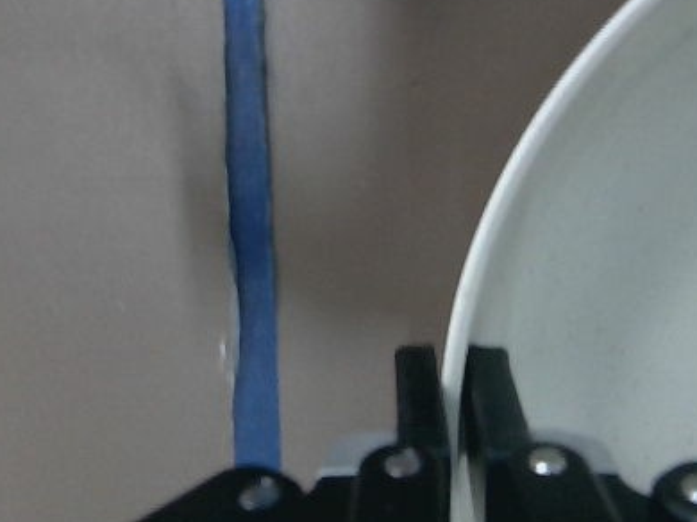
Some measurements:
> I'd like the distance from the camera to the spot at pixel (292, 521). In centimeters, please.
The camera is 10.9 cm from the spot at pixel (292, 521).
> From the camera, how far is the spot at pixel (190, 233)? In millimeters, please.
The depth is 174 mm.
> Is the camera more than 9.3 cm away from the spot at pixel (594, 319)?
Yes.
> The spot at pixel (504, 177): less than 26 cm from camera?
Yes.
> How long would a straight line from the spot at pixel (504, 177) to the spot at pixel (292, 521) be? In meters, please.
Approximately 0.064 m.
